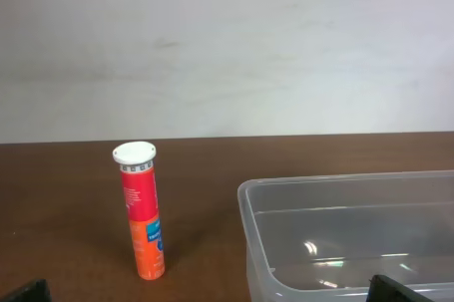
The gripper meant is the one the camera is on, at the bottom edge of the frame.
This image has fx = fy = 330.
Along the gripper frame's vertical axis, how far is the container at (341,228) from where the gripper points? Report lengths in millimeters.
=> Down: 114 millimeters
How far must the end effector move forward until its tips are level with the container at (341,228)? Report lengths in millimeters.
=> 199 millimeters
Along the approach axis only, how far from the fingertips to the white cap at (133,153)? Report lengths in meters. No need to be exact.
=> 0.17 meters
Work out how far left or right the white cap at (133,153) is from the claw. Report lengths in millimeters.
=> Left: 64 millimeters
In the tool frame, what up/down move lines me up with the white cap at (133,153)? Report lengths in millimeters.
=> Down: 24 millimeters
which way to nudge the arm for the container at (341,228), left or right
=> Right
